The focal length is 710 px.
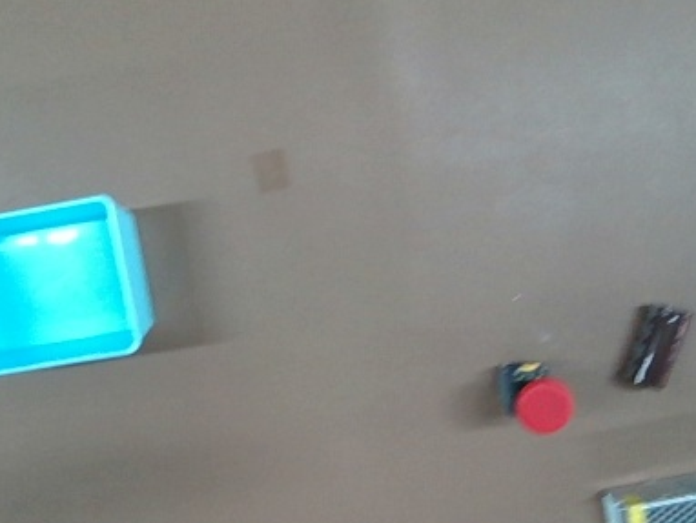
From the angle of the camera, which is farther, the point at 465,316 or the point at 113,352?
the point at 465,316

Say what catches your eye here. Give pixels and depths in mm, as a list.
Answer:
- red button (545,407): 473 mm

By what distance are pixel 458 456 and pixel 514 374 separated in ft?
0.29

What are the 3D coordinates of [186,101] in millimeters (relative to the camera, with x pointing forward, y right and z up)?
(533, -121, 119)

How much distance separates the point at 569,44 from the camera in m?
0.54

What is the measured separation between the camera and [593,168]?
1.788 ft

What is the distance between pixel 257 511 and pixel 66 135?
1.073 ft

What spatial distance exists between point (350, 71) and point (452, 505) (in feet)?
1.13

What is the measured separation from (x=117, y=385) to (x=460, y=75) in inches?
13.85

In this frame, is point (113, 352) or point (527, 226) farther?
point (527, 226)

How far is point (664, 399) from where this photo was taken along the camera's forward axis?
0.56 m

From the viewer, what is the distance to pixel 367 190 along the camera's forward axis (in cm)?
54.1

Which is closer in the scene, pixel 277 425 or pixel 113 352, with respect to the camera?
pixel 113 352

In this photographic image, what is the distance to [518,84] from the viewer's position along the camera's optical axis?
1.772 ft

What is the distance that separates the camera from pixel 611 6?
53.9 cm

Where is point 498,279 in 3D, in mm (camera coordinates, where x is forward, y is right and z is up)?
(547, 114, -15)

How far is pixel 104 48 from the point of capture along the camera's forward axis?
0.53 metres

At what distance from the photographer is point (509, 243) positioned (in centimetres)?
54.6
